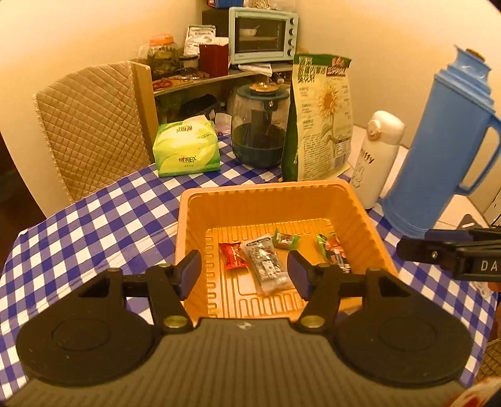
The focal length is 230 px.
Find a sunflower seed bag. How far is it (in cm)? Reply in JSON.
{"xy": [322, 119], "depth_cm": 40.6}
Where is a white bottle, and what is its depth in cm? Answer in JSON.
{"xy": [379, 157], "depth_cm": 33.6}
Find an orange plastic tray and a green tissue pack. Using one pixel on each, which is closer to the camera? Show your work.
Orange plastic tray: pixel (266, 188), depth ≈ 35.4 cm
Green tissue pack: pixel (186, 147), depth ≈ 43.3 cm
Depths: 35.4 < 43.3
Closer: orange plastic tray
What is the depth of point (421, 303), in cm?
5.6
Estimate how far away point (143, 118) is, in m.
0.901
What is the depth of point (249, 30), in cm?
92.8
